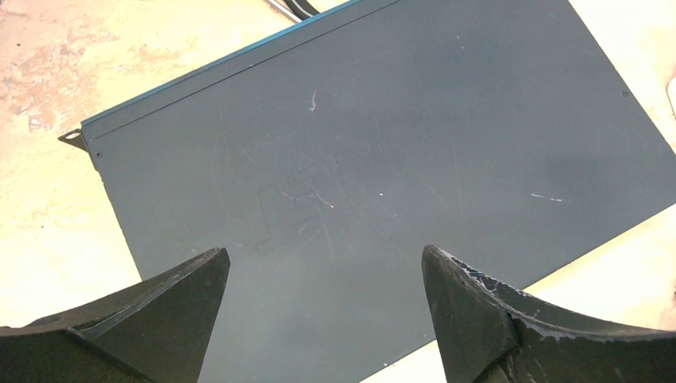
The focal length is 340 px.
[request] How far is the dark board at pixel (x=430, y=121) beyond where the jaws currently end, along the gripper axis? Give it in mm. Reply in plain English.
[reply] Only counting the approach direction, the dark board at pixel (x=430, y=121) is forward of the fingertip plane by 162 millimetres.
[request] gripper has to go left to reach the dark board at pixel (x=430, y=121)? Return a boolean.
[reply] False
